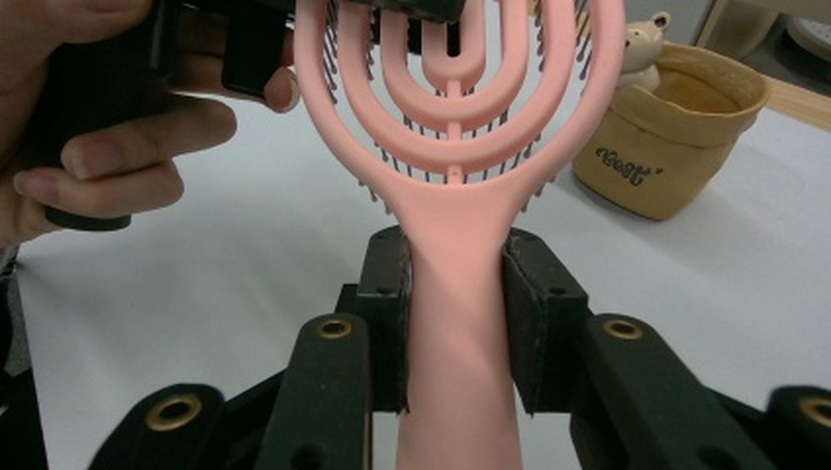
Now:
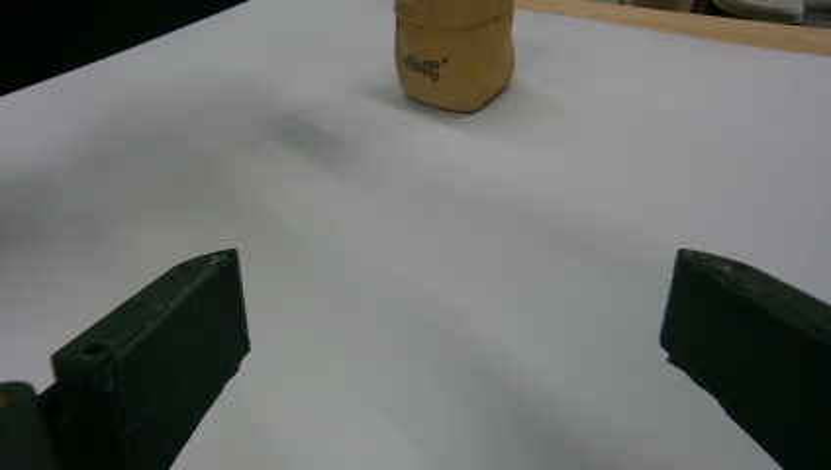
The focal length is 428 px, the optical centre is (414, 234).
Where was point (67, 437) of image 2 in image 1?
on the gripper
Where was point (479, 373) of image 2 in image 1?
out of view
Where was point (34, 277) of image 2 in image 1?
[180, 352]
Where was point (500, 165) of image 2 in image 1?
[710, 309]
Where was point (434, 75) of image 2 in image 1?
[635, 179]
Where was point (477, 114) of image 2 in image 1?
[662, 223]
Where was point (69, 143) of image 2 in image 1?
[182, 156]
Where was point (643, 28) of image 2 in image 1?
out of view
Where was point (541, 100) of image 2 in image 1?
[738, 221]
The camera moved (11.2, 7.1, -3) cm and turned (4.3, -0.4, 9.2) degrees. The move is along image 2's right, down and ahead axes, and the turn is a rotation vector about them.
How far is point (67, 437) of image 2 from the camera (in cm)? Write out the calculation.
Match in image 1: it moves with the camera, so can't triangulate
Depth ≈ 5.6 cm
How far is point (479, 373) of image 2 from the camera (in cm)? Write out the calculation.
Match in image 1: out of view, so can't triangulate
Depth ≈ 16.2 cm
